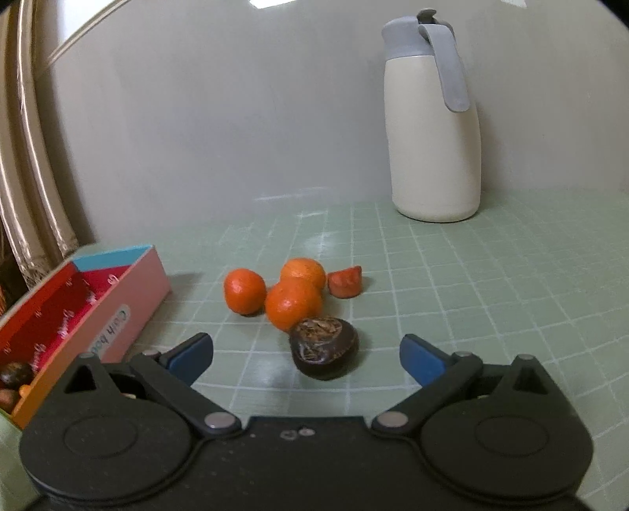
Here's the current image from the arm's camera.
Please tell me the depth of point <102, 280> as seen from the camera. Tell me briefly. Depth: 32.0 cm.
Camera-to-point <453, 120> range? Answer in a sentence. I'd say 26.8 cm.
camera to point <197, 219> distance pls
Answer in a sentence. Its depth is about 55.1 cm.
